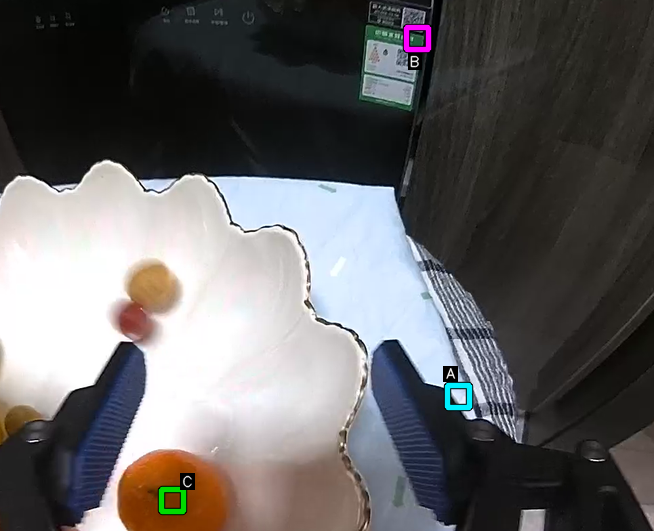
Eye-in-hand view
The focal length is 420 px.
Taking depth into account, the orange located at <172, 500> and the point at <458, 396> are 147 millimetres apart.
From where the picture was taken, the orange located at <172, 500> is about 134 millimetres away.
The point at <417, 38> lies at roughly 273 millimetres from the camera.
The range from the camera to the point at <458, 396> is 207 millimetres.
